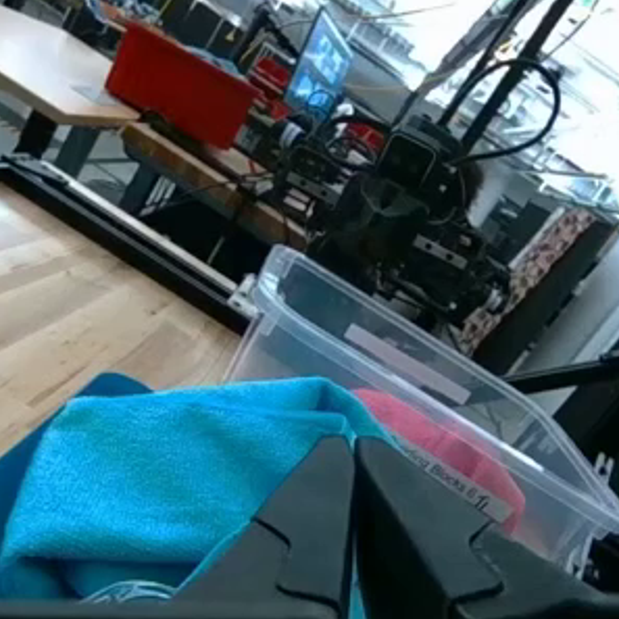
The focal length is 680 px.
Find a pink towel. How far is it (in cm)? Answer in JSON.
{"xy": [442, 444], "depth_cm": 34.5}
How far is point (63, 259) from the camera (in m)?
0.66
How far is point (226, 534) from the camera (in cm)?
25.5
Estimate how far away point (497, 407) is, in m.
0.54
